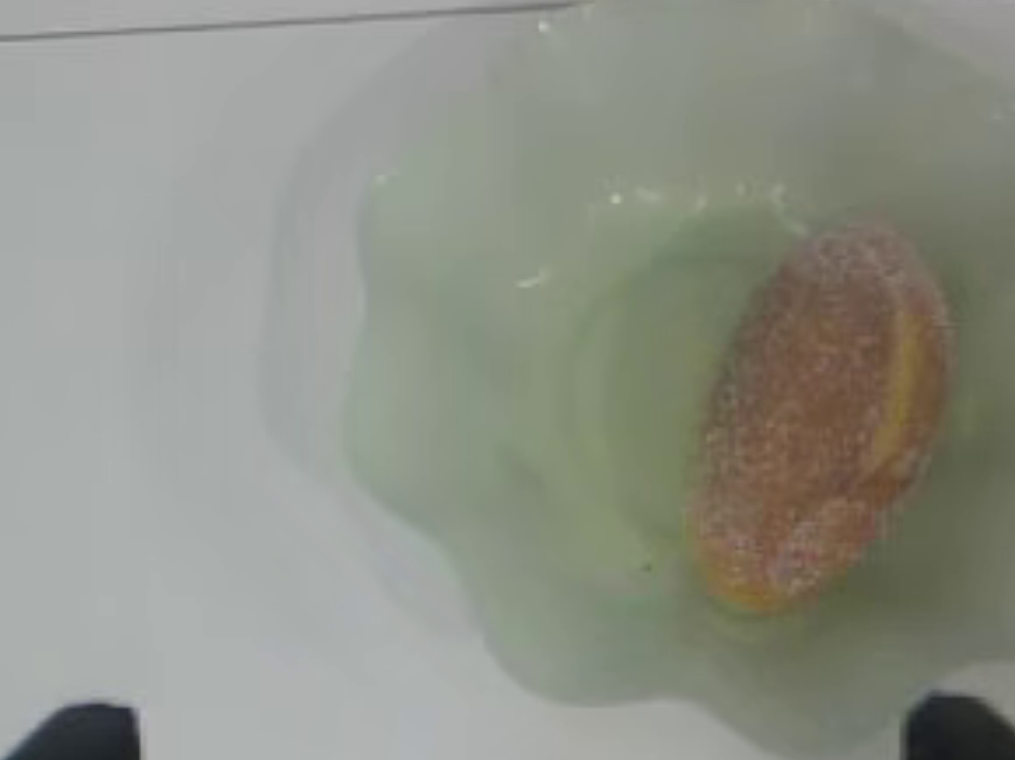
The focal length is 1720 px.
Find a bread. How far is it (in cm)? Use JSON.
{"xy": [827, 394], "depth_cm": 44.8}
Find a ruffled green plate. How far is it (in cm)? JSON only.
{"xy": [565, 250], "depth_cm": 51.9}
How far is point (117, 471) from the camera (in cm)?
50.5
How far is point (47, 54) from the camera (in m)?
0.547
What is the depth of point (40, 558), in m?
0.496
